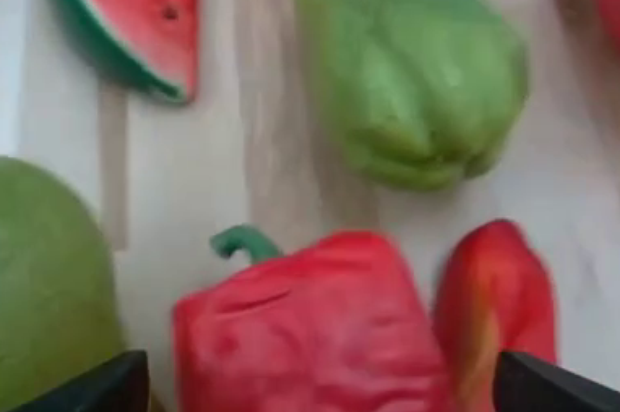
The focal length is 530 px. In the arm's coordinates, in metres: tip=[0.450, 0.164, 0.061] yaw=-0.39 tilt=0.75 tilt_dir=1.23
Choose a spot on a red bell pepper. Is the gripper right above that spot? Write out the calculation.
Red bell pepper: pixel (317, 394)
Spot straight below the gripper: (322, 372)
Gap right in the image ≈ -0.001 m
Gap up in the image ≈ -0.005 m
Image right, in the arm's axes = (cos(yaw), sin(yaw)) = (cos(-0.39), sin(-0.39)) = (0.925, -0.380)
Image up, in the arm's axes = (-sin(yaw), cos(yaw)) = (0.380, 0.925)
Move = gap right * image right + gap up * image up = -0.001 * (0.925, -0.380) + (-0.005) * (0.380, 0.925) = (-0.003, -0.004) m
New position = tip + move = (0.450, 0.164) + (-0.003, -0.004) = (0.447, 0.160) m
Distance to move = sqrt((-0.003)^2 + (-0.004)^2) = 0.005 m
Lined up (within 0.02 m)? 0.005 < 0.02, so yes
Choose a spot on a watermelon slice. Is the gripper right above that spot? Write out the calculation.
Watermelon slice: pixel (135, 23)
Spot straight below the gripper: (322, 372)
Gap right in the image ≈ -0.063 m
Gap up in the image ≈ 0.141 m
Image right, in the arm's axes = (cos(yaw), sin(yaw)) = (cos(-0.39), sin(-0.39)) = (0.925, -0.380)
Image up, in the arm's axes = (-sin(yaw), cos(yaw)) = (0.380, 0.925)
Move = gap right * image right + gap up * image up = -0.063 * (0.925, -0.380) + 0.141 * (0.380, 0.925) = (-0.005, 0.154) m
New position = tip + move = (0.450, 0.164) + (-0.005, 0.154) = (0.445, 0.318) m
Distance to move = sqrt((-0.005)^2 + 0.154^2) = 0.154 m
Lined up (within 0.02 m)? 0.154 >= 0.02, so no
